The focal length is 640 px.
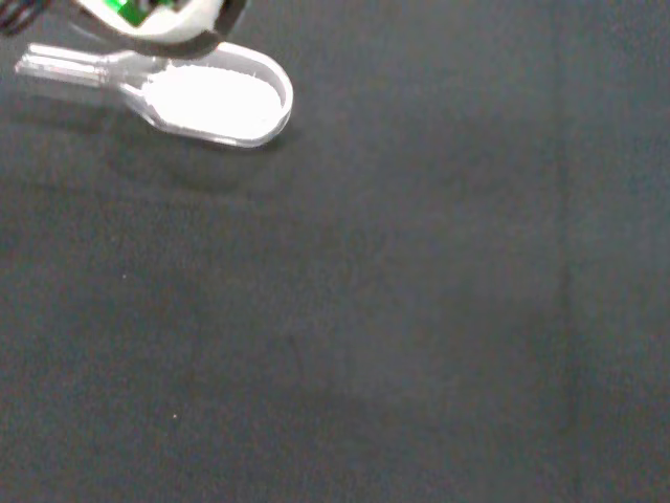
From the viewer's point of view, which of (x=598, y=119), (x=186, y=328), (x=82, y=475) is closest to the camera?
(x=82, y=475)

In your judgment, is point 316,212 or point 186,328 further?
point 316,212

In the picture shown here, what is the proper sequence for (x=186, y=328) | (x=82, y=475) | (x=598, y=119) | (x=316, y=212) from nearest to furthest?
(x=82, y=475)
(x=186, y=328)
(x=316, y=212)
(x=598, y=119)

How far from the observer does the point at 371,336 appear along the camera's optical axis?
20.9 centimetres

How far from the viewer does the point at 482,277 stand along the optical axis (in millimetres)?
222

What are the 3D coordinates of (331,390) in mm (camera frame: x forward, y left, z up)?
(199, 2, -43)

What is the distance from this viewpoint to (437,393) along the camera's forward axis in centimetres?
20.1

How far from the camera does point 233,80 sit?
0.829 ft

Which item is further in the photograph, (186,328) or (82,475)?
(186,328)

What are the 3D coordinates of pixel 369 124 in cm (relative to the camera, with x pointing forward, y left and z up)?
(25.3, -1.2, 5.1)

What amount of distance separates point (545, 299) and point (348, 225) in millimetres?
73

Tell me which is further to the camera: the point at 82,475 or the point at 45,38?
the point at 45,38

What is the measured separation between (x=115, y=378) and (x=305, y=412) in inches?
2.32

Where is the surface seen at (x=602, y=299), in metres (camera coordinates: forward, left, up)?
(0.221, -0.091, -0.016)

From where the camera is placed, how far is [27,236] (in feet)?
0.72

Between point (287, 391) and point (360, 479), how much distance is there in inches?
1.33

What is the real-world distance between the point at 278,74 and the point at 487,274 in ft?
0.36

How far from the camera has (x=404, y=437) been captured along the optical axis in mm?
194

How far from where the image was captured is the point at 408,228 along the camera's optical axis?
0.23m

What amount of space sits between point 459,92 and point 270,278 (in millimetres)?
114

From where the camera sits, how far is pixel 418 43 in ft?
0.91

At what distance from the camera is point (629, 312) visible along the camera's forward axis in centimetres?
21.9

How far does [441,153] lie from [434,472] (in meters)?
0.12
